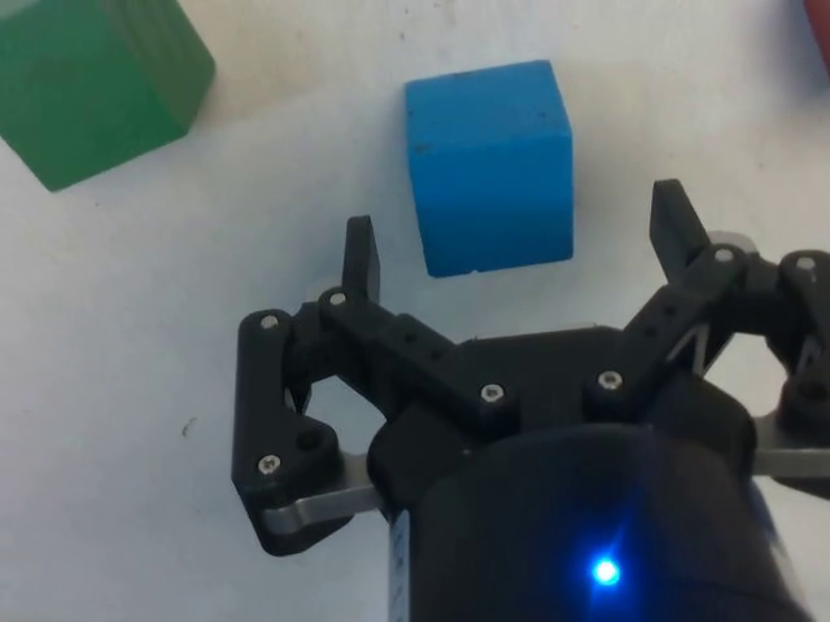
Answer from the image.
### Could a parallel gripper set to 1.1 inches close around the blue cube at (492, 167)?
No.

### How far are the blue cube at (492, 167) and the green cube at (95, 80) from each other (inches)? Roughly is fine. Don't use digits.
Four inches.

